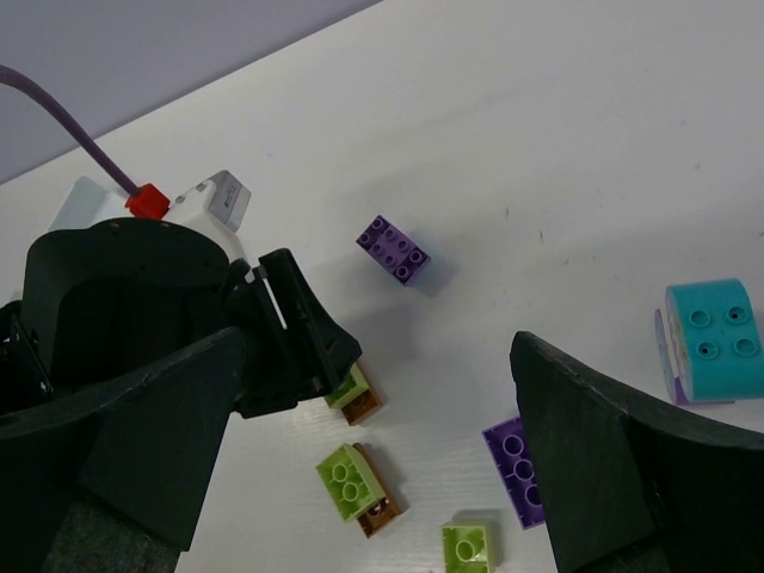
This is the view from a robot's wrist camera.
jaw tips to the sharply focused purple brick seen at <399, 256> forward along the approach axis ... 178 millimetres
the sharply focused purple brick seen at <399, 256> lateral offset from jaws ... right 10 millimetres
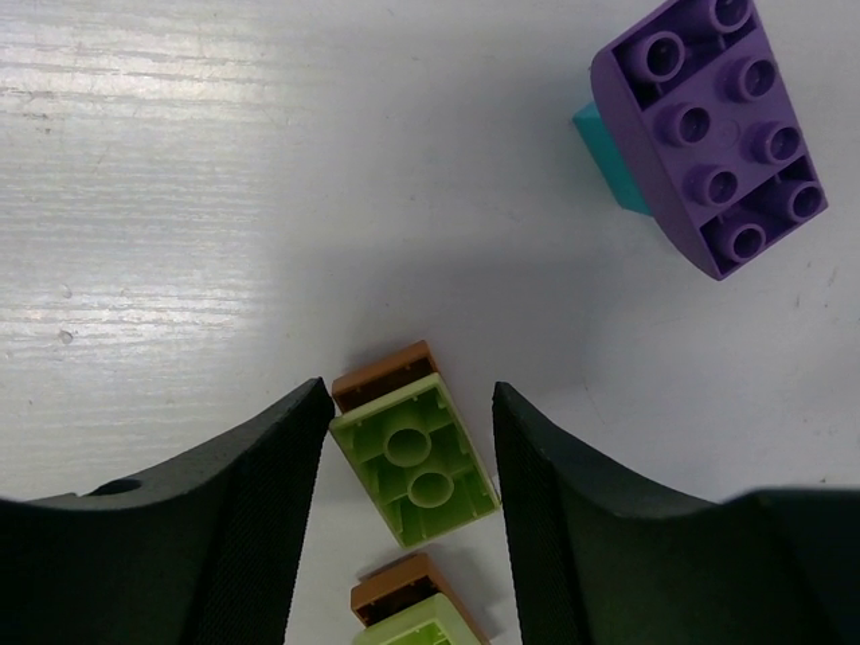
jaw tips to the purple lego seen at <691, 97> forward along the approach axis ... 28 millimetres
the purple lego seen at <691, 97> lateral offset from jaws ... right 62 millimetres
